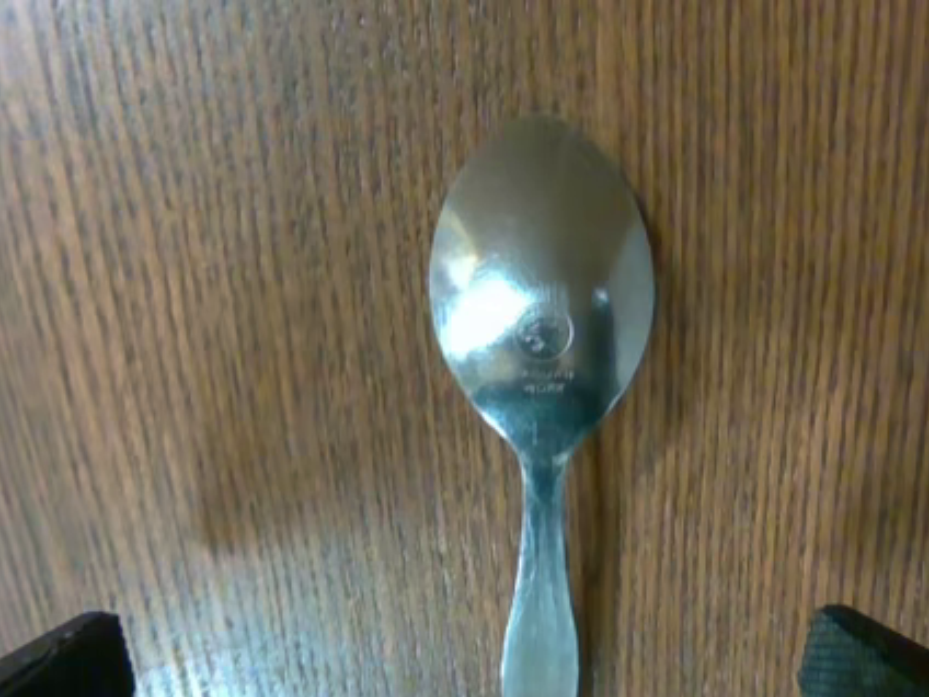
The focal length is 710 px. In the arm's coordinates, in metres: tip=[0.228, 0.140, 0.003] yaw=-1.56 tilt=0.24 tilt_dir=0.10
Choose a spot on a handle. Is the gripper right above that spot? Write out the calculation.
Handle: pixel (540, 645)
Going straight down, the gripper lands at: (467, 591)
Error right in the image ≈ 0.010 m
Error up in the image ≈ -0.001 m
Image right, in the arm's axes = (cos(yaw), sin(yaw)) = (cos(-1.56), sin(-1.56)) = (0.011, -1.000)
Image up, in the arm's axes = (-sin(yaw), cos(yaw)) = (1.000, 0.011)
Move = error right × image right + error up × image up = 0.010 × (0.011, -1.000) + (-0.001) × (1.000, 0.011) = (-0.001, -0.010) m
New position = tip + move = (0.228, 0.140) + (-0.001, -0.010) = (0.227, 0.130) m
Distance to move = √((-0.001)² + (-0.010)²) = 0.010 m
Lined up (within 0.02 m)? 0.010 < 0.02, so yes
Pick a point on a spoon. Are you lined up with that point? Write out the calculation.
Spoon: pixel (540, 255)
Going straight down, the gripper lands at: (467, 591)
Error right in the image ≈ 0.009 m
Error up in the image ≈ 0.052 m
Image right, in the arm's axes = (cos(yaw), sin(yaw)) = (cos(-1.56), sin(-1.56)) = (0.011, -1.000)
Image up, in the arm's axes = (-sin(yaw), cos(yaw)) = (1.000, 0.011)
Move = error right × image right + error up × image up = 0.009 × (0.011, -1.000) + 0.052 × (1.000, 0.011) = (0.052, -0.008) m
New position = tip + move = (0.228, 0.140) + (0.052, -0.008) = (0.280, 0.132) m
Distance to move = √(0.052² + (-0.008)²) = 0.053 m
Lined up (within 0.02 m)? 0.053 ≥ 0.02, so no
